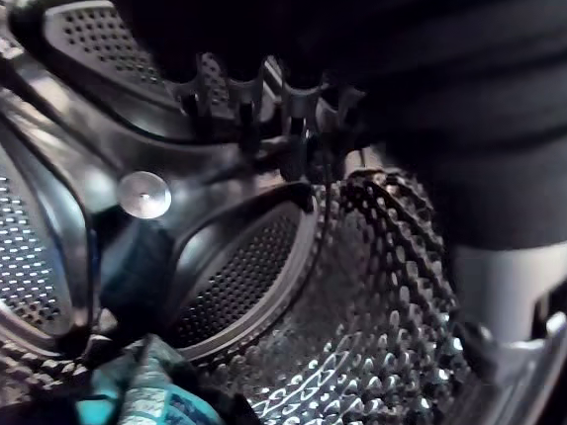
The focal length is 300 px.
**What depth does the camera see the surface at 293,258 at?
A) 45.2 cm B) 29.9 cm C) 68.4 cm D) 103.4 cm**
A)

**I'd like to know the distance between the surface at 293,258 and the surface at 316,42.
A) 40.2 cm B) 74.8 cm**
A)

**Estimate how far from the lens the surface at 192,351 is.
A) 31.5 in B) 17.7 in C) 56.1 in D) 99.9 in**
B)

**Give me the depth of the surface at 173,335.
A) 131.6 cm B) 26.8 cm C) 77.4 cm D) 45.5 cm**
D)

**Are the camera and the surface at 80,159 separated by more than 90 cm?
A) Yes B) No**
B)

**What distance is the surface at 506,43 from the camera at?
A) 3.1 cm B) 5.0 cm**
B)

